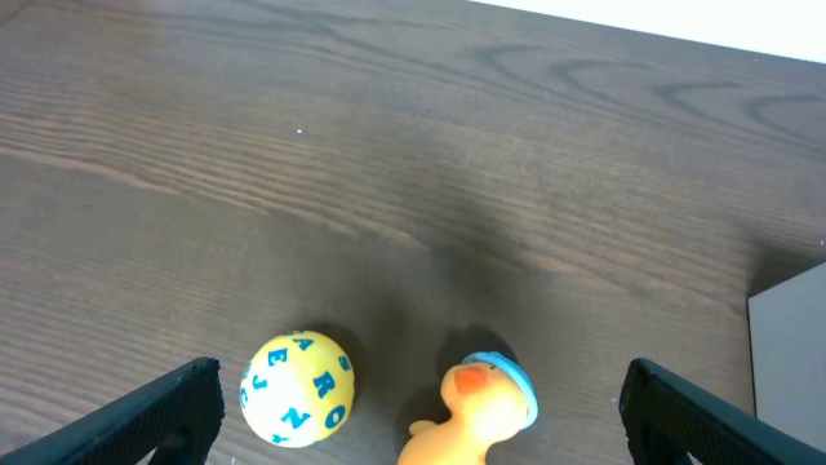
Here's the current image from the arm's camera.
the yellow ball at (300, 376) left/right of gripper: left
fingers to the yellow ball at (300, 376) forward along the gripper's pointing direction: 10.0cm
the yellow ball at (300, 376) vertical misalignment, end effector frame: 9.8cm down
